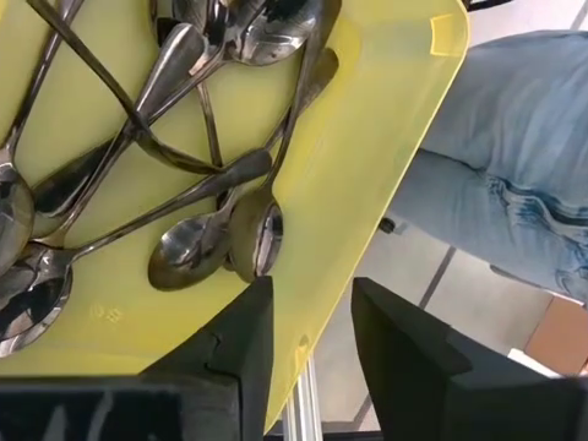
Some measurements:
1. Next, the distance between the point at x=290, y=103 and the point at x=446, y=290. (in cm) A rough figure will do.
about 195 centimetres
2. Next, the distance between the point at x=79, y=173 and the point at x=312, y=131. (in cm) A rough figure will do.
about 14 centimetres
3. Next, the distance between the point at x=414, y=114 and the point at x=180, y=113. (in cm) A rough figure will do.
about 13 centimetres
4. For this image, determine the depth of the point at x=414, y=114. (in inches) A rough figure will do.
about 9 inches
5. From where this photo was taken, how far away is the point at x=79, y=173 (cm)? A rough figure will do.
about 18 centimetres
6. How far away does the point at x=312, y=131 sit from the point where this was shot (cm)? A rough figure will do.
about 26 centimetres
